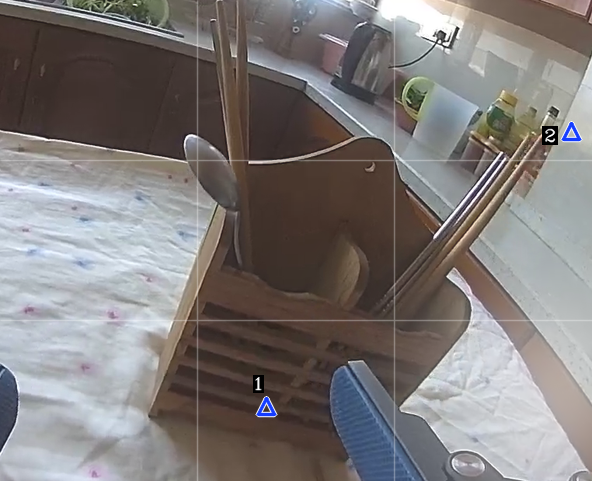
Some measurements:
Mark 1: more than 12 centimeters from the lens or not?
Yes
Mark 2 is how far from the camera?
90.1 centimeters
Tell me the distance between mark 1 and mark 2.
94.9 centimeters
